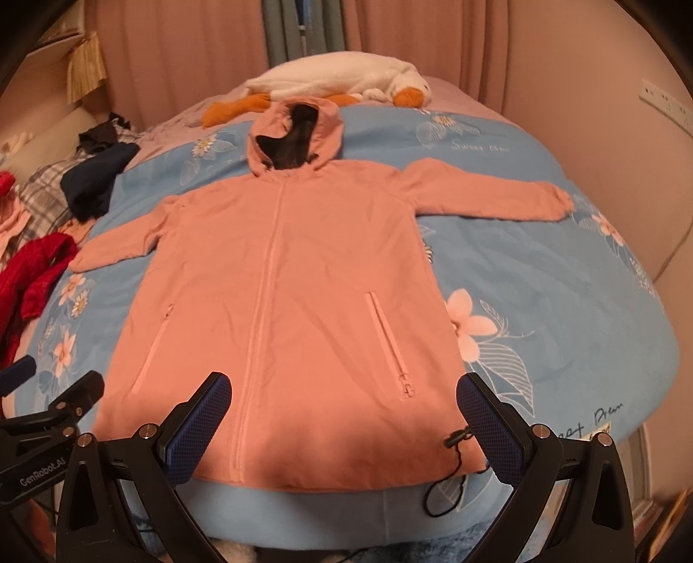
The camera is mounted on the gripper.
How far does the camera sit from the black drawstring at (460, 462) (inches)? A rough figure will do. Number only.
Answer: 7
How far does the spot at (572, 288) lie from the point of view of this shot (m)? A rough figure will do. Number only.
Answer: 0.28
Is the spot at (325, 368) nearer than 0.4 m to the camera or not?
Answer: Yes.
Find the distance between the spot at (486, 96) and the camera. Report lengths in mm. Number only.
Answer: 1024
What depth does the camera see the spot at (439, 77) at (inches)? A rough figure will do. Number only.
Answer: 38
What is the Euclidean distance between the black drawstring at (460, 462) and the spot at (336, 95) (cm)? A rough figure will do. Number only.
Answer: 84
